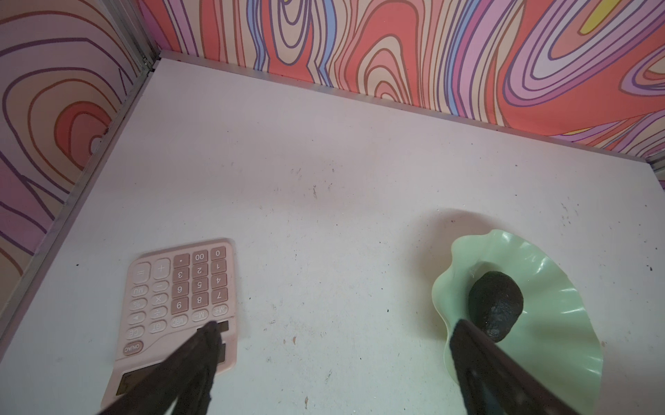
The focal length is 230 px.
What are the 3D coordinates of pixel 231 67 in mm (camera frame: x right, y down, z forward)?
(-207, -254, 465)

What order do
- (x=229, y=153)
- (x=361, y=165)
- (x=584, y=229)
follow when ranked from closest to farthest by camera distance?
1. (x=229, y=153)
2. (x=361, y=165)
3. (x=584, y=229)

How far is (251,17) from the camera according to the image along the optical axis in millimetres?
398

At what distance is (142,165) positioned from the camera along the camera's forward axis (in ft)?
1.137

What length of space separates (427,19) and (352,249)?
0.372 metres

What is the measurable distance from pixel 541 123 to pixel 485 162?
208 millimetres

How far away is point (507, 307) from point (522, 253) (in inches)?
3.41

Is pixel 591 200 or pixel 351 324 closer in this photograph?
pixel 351 324

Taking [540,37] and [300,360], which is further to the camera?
[540,37]

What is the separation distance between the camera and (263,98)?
43.3cm

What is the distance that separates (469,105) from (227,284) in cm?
56.7

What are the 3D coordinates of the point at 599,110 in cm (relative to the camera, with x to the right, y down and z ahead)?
(56.5, -18.6, 49.6)

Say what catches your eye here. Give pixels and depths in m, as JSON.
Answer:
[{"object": "pale pink calculator", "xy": [180, 298], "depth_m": 0.275}]

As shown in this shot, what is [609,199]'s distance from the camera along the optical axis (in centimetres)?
49.6

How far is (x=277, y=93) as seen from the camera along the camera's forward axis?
1.458 feet

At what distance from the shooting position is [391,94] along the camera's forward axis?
504 millimetres

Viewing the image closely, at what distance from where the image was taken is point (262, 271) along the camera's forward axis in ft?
1.054

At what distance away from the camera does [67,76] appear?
331 mm
